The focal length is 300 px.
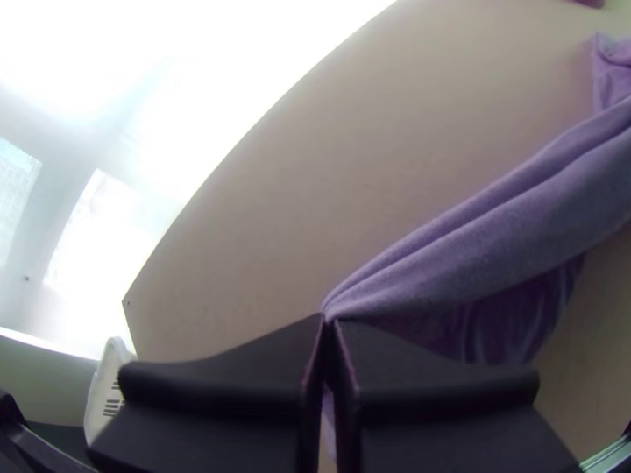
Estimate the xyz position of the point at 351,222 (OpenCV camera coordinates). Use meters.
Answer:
(0.038, -0.015, 0.319)

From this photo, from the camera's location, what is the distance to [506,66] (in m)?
0.295

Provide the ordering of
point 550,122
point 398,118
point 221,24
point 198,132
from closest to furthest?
1. point 550,122
2. point 398,118
3. point 221,24
4. point 198,132

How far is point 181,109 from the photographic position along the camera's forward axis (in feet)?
1.689

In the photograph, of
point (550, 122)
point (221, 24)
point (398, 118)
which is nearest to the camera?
point (550, 122)

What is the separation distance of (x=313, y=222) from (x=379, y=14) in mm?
450

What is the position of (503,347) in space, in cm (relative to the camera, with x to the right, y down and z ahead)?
(14.1, 8.4, 18.6)

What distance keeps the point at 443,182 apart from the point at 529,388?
0.277m

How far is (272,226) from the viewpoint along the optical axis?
0.371m

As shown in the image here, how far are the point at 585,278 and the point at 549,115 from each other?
191 millimetres

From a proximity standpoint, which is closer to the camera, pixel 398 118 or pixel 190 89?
pixel 398 118

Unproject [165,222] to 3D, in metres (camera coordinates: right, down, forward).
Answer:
(-0.340, -0.034, 0.625)

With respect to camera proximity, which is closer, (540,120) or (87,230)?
(540,120)

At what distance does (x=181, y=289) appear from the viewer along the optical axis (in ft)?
1.356

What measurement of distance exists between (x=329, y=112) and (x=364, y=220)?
18.6 centimetres

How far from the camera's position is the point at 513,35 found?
30.7 cm

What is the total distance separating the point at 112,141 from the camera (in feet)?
1.512

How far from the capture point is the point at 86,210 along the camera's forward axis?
1.612 feet

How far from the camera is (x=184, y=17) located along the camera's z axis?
0.405 meters

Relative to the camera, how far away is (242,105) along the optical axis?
1.913 feet

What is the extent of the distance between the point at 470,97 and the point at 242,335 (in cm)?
39.4

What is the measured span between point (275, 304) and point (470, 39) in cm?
46.2

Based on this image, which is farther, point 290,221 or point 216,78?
point 216,78
